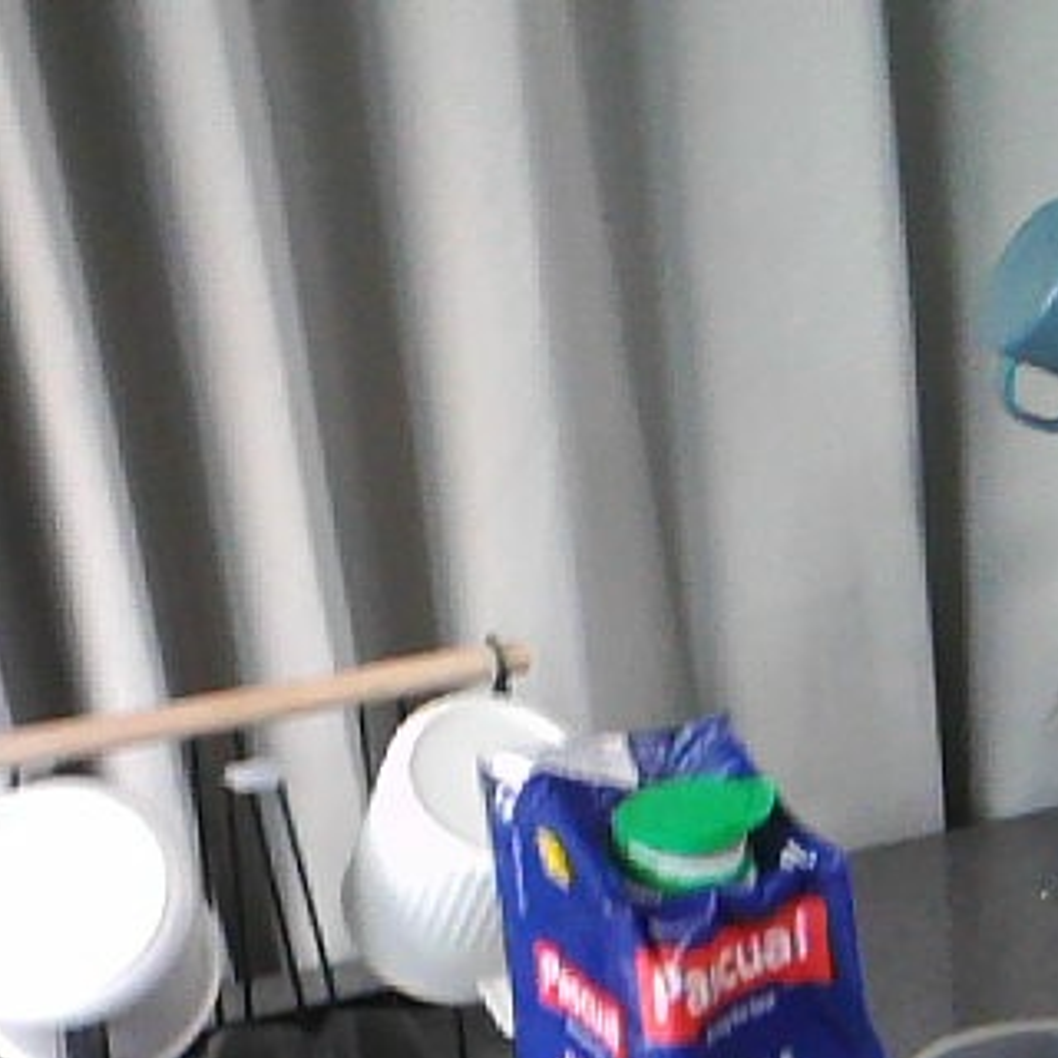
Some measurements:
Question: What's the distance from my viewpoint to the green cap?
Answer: ~34.3 cm

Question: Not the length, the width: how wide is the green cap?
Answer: ~2.8 cm

